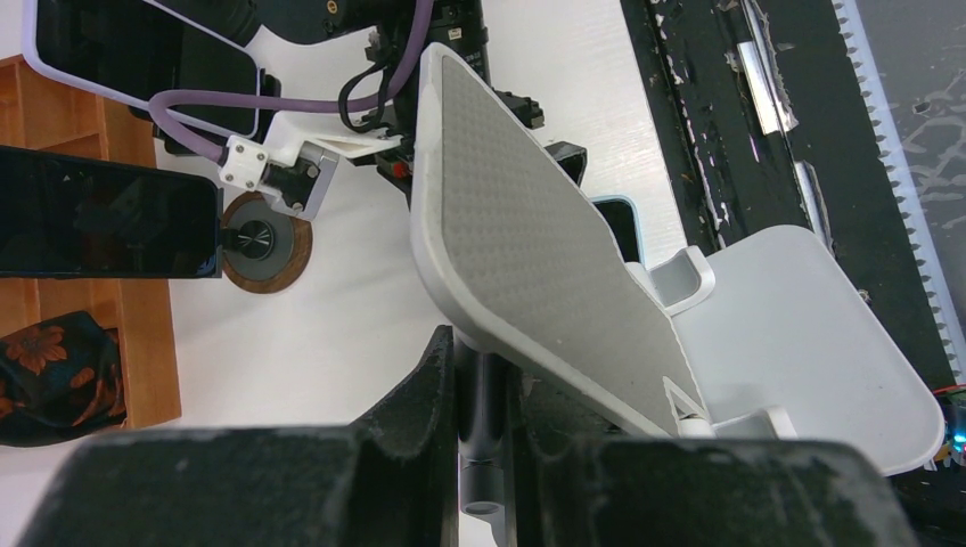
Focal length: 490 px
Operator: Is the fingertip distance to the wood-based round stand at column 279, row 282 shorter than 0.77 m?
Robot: Yep.
